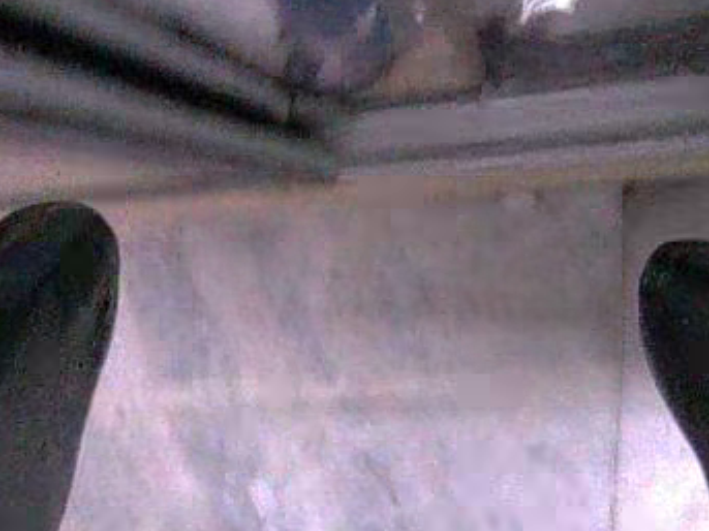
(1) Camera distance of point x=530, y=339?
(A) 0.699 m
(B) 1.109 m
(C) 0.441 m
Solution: A
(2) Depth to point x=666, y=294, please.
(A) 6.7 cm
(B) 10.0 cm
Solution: B
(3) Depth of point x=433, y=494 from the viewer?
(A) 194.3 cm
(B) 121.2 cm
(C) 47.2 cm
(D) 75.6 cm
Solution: D
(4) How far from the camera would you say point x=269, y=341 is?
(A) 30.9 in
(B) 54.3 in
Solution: A
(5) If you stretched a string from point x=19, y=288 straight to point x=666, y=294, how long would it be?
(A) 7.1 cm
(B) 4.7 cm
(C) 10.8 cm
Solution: A
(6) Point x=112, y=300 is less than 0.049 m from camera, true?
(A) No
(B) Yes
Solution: A
